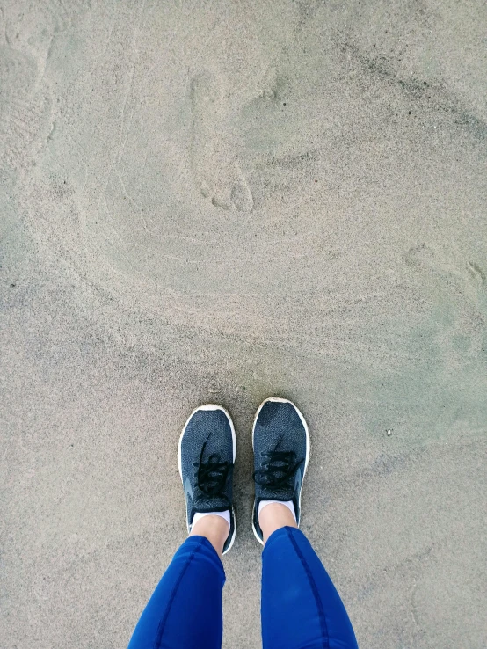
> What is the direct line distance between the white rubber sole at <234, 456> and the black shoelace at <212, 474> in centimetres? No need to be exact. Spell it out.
Five centimetres
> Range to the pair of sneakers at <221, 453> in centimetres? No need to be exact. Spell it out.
Ninety centimetres
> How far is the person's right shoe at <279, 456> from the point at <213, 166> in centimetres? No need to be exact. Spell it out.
Fifty-two centimetres
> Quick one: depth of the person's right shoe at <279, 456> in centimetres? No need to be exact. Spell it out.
Eighty-eight centimetres
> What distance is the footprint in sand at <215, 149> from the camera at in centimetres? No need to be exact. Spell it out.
Eighty-five centimetres
